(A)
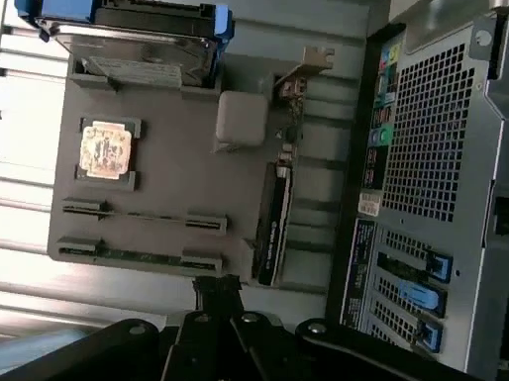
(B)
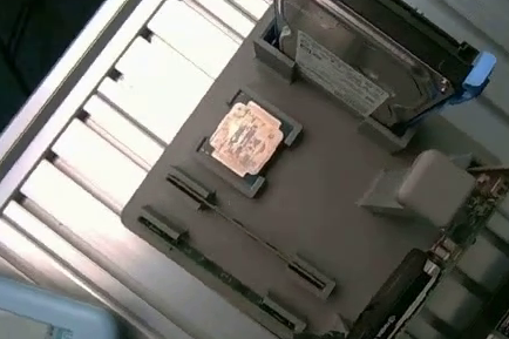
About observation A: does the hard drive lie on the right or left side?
Left.
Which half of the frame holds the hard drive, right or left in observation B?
Right.
